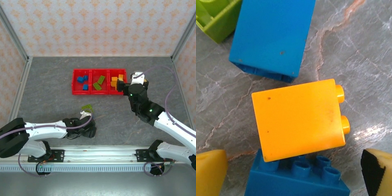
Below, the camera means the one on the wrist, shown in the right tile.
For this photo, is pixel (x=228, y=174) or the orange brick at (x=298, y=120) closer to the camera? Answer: the orange brick at (x=298, y=120)
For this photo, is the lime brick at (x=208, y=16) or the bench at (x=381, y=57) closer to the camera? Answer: the lime brick
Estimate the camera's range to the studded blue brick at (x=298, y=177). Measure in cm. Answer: 7.5 cm
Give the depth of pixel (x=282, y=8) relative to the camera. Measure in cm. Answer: 7.2 cm
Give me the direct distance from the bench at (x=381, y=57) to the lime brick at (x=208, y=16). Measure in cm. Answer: 10.9 cm
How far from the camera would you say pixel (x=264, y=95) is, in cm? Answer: 7.1 cm
